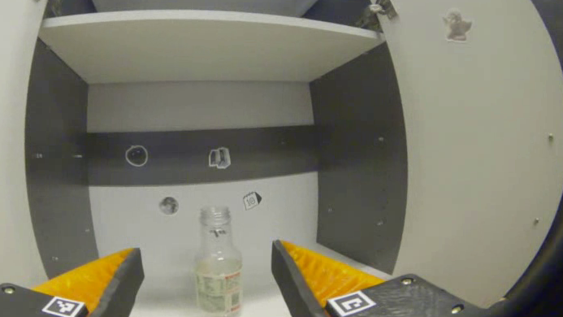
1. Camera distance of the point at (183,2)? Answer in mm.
Maybe 405 mm.
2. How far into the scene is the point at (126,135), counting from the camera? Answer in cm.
It's about 43 cm away.
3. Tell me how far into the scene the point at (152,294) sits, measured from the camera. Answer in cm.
Roughly 37 cm from the viewpoint.
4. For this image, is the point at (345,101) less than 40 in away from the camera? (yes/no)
Yes
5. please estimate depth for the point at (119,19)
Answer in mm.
206 mm.
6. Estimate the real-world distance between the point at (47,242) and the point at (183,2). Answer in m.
That's roughly 0.54 m.
